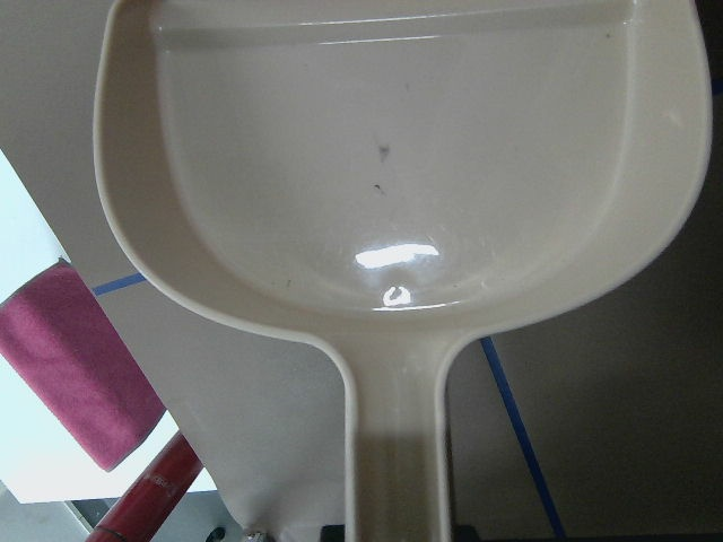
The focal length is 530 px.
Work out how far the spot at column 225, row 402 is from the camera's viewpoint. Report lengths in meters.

0.591 m

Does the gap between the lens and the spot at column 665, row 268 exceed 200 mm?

yes

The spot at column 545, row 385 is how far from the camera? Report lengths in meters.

0.457 m

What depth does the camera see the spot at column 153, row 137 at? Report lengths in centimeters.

21.2 cm

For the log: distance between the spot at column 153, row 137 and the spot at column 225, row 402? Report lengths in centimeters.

43.4 cm

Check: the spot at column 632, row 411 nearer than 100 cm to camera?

yes

